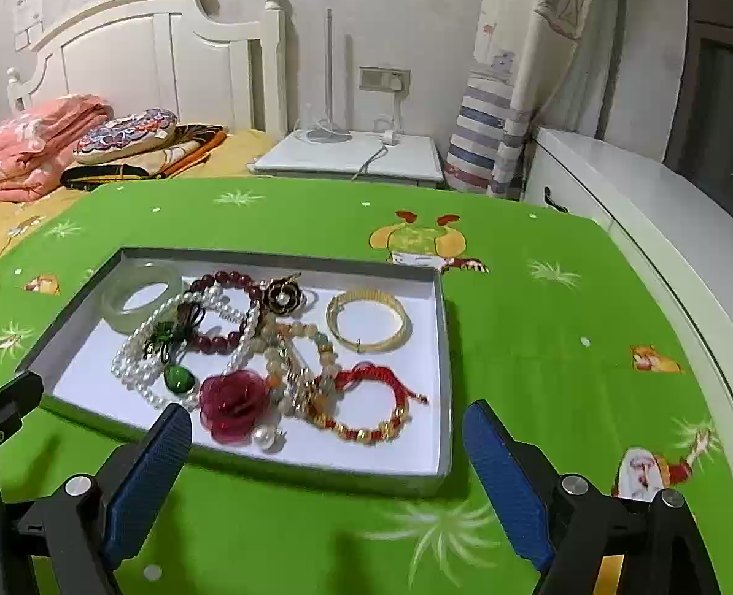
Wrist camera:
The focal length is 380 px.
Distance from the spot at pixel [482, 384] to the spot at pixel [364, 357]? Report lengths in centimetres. 8.4
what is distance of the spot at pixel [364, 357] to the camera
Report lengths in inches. 10.1
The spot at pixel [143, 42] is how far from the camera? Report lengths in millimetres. 1035
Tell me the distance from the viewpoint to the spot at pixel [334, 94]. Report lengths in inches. 47.8
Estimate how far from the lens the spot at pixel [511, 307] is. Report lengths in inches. 12.3
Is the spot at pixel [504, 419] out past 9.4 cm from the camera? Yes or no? Yes.
